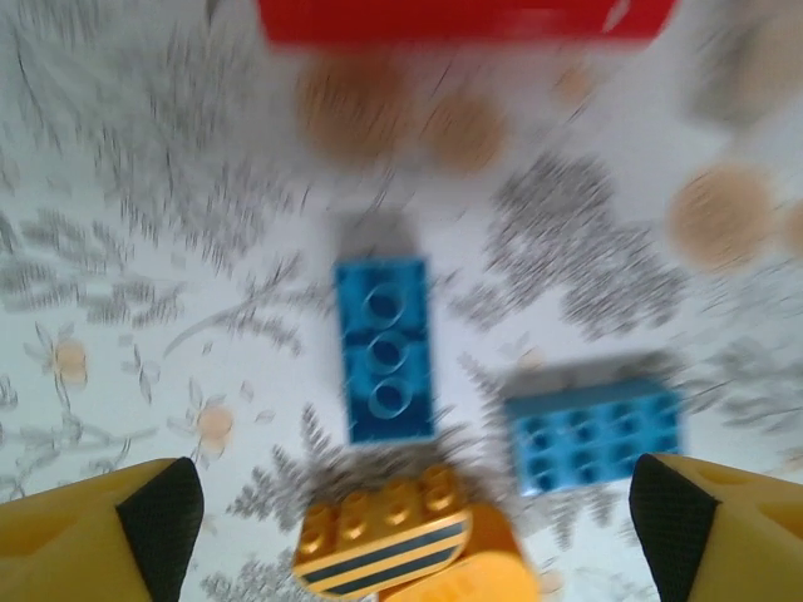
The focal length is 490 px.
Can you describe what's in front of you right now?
I'm looking at a pale surface with a printed pattern of grey leaves and tan dots. Two blue toy bricks and a yellow-orange brick with dark stripes are lying on it, with a rounded yellow-orange piece beside the striped one. Part of a red object shows at the top, and my two yellow gripper fingers are at the bottom corners.
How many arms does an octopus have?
An octopus has eight arms.
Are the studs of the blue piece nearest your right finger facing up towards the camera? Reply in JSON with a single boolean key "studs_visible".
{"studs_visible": true}
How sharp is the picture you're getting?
Soft and slightly blurry
Need depth of the blue brick seen at (385,350) from the camera.
16.5 cm
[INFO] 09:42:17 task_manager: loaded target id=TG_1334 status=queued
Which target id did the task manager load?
The task manager loaded target id TG_1334.
